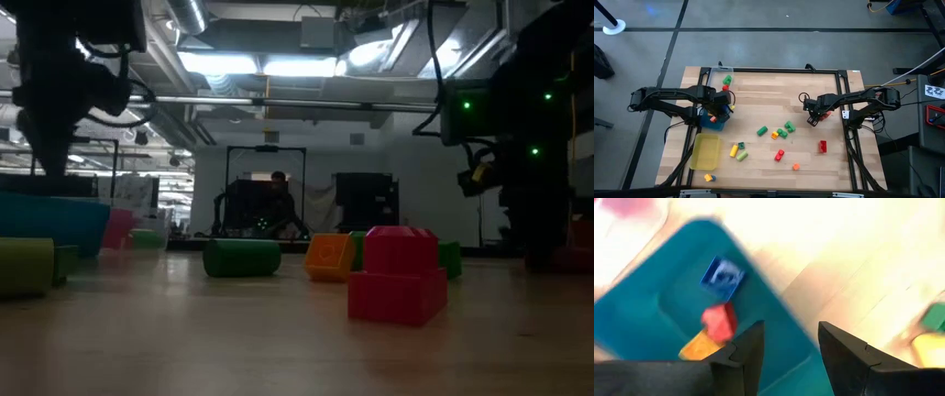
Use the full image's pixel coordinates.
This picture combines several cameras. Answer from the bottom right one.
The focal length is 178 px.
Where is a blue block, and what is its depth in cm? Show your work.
Position in the image: (723, 277)
Edge pixels: (711, 293), (732, 262)
Apparent size = sqrt((732 - 711)^2 + (293 - 262)^2) = 37 px
Real size: about 3.6 cm
Depth = focal length * real size / apparent size = 178 * 3.6 / 37 = 17.3 cm
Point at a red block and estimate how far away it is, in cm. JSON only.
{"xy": [720, 322], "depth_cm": 16.7}
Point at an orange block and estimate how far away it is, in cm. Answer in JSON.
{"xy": [700, 346], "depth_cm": 18.0}
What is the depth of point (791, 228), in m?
0.187
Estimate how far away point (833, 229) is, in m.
0.189
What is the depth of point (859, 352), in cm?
6.7
